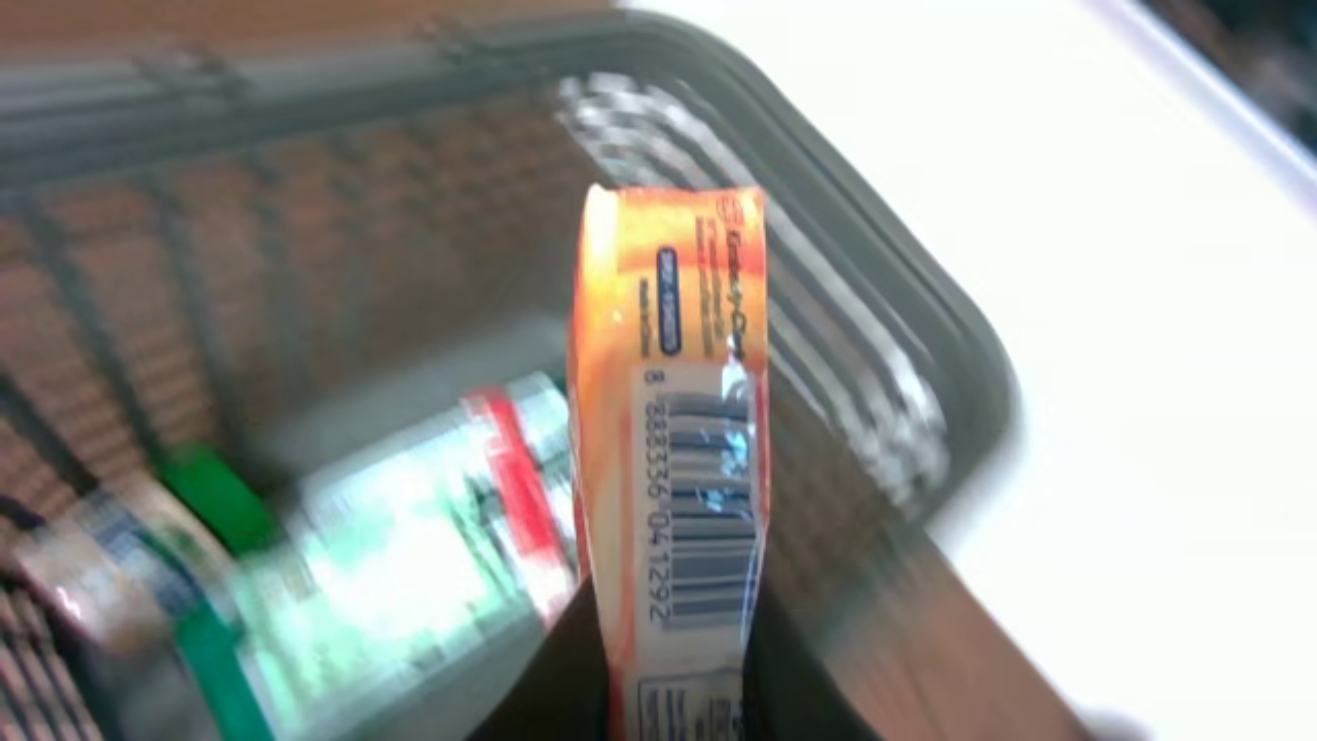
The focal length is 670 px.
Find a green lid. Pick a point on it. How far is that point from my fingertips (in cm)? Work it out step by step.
Where the fingertips would meet: pixel (657, 607), depth ≈ 9.5 cm
Green lid: pixel (208, 486), depth ≈ 32.5 cm
Ahead = object depth − fingertip depth = 32.5 − 9.5 = 23.0 cm
Right of the fingertips ≈ -22.2 cm
Down from the fingertips ≈ 2.3 cm
Distance = √(ahead² + right² + down²) = √(23.0² + (-22.2)² + 2.3²) = 32.0 cm
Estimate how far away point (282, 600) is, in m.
0.349
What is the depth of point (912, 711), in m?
0.530
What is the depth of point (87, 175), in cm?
22.2
